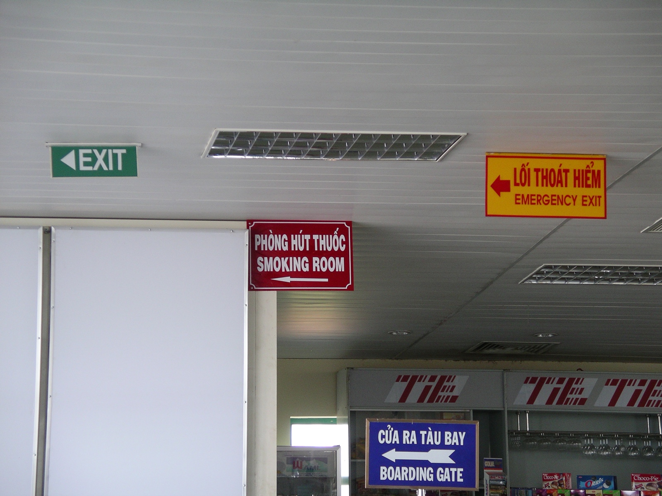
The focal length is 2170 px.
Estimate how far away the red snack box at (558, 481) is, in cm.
1700.0
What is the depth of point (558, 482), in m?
16.968
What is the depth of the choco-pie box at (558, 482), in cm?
1700.0
